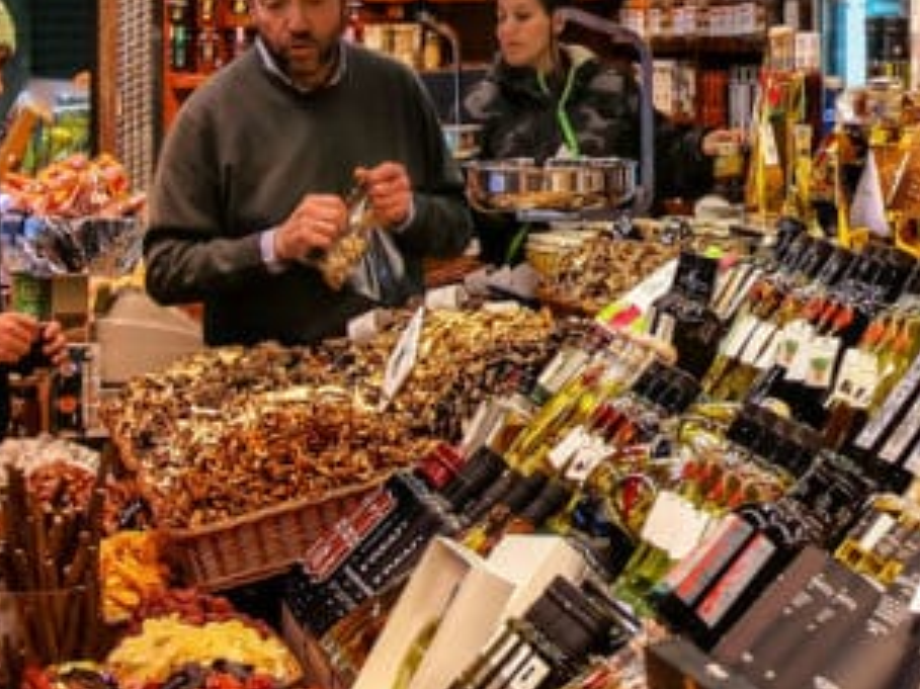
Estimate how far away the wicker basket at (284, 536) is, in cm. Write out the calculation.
Edge pixels: (155, 532), (383, 481)
Physical size ≈ 37.5 cm
Apparent size = √((383 - 155)² + (532 - 481)²) = 234 px
Focal length ≈ 2400 px
Depth = focal length · physical size / apparent size = 2400 · 37.5 / 234 = 384.6 cm
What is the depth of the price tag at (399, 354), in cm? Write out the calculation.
Edge pixels: (425, 308), (382, 400)
Physical size ≈ 18.0 cm
Apparent size = √((425 - 382)² + (400 - 308)²) = 102 px
Depth = focal length · physical size / apparent size = 2400 · 18.0 / 102 = 423.5 cm
